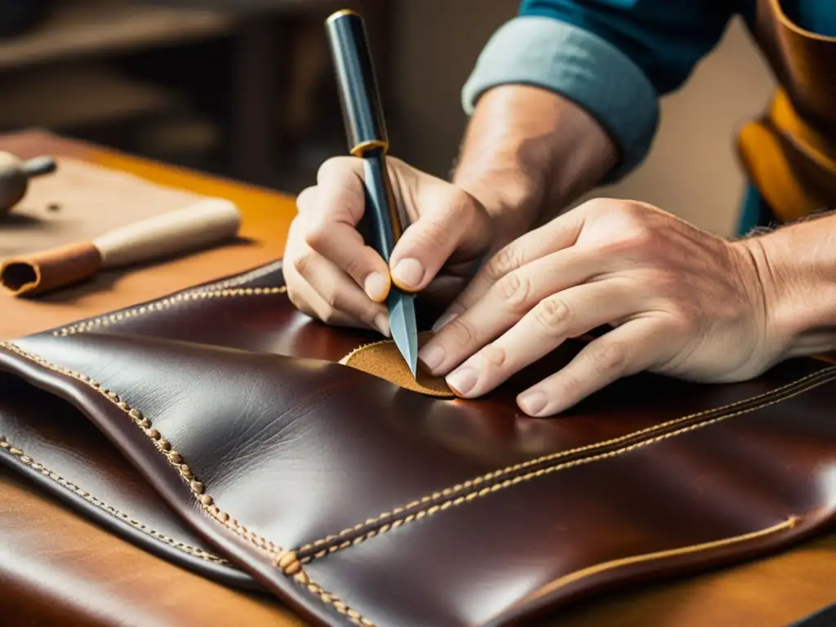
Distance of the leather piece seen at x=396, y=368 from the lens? Around 74.6 cm
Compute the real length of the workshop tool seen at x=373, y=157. Around 18.4 cm
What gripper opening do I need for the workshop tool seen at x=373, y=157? Around 1.7 cm
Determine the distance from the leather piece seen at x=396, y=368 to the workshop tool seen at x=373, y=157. Around 12.6 cm
